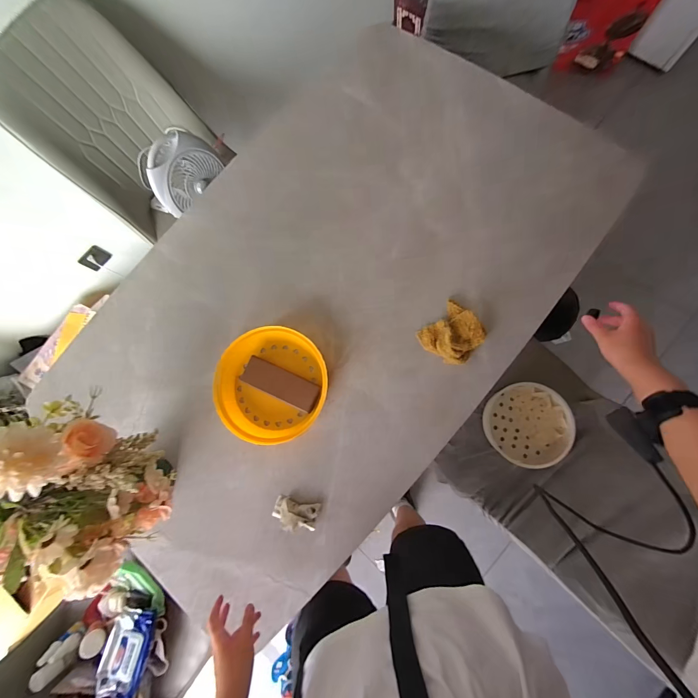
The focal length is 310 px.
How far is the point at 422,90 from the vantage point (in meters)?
0.756

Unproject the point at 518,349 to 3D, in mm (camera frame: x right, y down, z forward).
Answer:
(330, 0, 601)

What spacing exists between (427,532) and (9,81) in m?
1.389

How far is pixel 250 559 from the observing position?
0.593m

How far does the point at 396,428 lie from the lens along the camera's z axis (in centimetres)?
59.9

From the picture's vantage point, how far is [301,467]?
24.15 inches

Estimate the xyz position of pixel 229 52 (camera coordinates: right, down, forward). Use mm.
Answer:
(-484, -1203, 1257)

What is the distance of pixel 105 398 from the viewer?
65.3 centimetres

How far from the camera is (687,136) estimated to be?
1136mm

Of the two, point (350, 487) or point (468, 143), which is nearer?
point (350, 487)

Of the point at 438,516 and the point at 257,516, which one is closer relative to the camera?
the point at 257,516

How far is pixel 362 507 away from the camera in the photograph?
0.575 m

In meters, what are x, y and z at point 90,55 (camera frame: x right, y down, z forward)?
(-0.651, -0.739, 0.779)

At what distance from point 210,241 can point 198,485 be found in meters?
0.526

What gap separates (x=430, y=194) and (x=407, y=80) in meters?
0.338

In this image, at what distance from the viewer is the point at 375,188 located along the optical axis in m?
0.678

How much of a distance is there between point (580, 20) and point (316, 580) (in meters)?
2.099

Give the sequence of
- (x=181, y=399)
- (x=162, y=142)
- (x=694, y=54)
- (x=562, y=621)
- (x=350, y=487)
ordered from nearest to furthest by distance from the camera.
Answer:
1. (x=350, y=487)
2. (x=181, y=399)
3. (x=162, y=142)
4. (x=562, y=621)
5. (x=694, y=54)

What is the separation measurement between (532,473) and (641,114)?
5.011ft

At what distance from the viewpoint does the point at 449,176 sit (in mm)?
662

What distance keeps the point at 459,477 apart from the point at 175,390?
0.725 meters

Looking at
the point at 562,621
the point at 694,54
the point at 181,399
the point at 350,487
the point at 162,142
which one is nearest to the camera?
the point at 350,487

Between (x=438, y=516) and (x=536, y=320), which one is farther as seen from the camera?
(x=438, y=516)
